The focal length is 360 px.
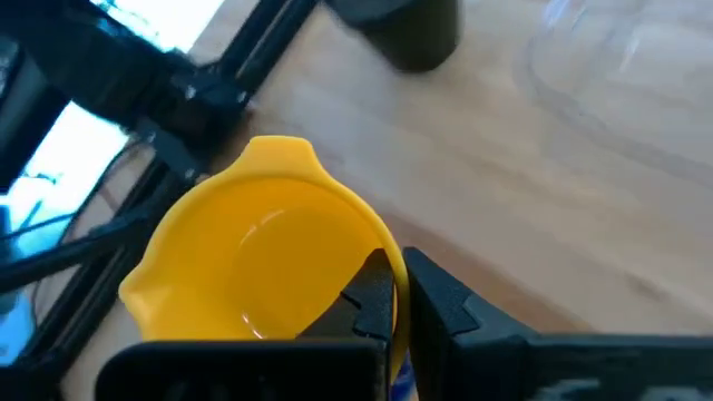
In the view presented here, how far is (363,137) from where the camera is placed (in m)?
0.360

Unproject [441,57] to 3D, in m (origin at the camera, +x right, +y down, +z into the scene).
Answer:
(0.074, -0.136, 0.337)

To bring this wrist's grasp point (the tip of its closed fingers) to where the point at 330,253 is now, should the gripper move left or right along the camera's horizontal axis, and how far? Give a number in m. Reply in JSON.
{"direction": "left", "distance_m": 0.022}

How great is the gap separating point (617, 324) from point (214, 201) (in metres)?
0.255

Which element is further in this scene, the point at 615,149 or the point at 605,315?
the point at 615,149

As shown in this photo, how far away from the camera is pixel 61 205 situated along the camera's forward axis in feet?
1.814

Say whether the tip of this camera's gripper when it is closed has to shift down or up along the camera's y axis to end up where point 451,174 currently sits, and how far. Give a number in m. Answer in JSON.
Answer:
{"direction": "up", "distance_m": 0.042}

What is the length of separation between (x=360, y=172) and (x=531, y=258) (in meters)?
0.168

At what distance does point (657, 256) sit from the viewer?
0.232 m

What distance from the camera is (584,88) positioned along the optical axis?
0.283 metres

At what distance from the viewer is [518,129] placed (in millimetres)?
296

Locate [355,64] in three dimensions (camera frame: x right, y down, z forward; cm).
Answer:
(-0.8, -15.1, 39.3)

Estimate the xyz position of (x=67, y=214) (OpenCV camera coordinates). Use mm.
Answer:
(-448, 18, 540)

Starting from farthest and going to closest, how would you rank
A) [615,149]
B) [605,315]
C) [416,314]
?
[615,149] → [605,315] → [416,314]

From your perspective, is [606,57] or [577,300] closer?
[577,300]

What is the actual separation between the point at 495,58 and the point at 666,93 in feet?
0.428

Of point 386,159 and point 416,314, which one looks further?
point 386,159

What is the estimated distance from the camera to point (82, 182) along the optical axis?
54.5 centimetres

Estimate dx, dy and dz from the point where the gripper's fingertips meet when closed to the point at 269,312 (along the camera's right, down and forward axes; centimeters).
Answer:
(-4.3, 2.0, 1.7)

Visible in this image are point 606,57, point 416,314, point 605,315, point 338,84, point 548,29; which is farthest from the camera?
point 338,84

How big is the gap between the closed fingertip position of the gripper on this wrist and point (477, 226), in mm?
194

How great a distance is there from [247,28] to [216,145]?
0.160m

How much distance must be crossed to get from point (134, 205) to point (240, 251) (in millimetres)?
408

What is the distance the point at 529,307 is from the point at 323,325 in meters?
0.236

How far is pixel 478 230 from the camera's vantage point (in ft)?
0.937

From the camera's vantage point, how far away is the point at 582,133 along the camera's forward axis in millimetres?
274

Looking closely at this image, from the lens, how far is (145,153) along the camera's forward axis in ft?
1.644
